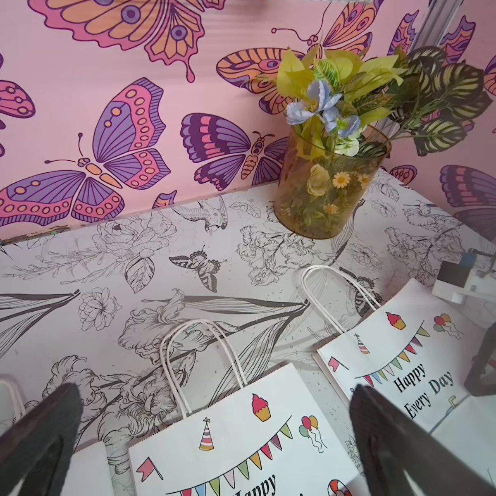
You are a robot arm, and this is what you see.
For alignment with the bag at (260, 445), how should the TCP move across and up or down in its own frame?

right by 4.4 centimetres; down by 22.0 centimetres

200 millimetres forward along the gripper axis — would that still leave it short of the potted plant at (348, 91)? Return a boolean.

true

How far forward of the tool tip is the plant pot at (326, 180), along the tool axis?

37.8 centimetres

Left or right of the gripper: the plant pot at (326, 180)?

right

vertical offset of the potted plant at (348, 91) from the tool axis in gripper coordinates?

up by 8.9 centimetres

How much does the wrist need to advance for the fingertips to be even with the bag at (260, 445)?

10.8 centimetres

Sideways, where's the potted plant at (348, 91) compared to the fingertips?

right by 17.7 centimetres

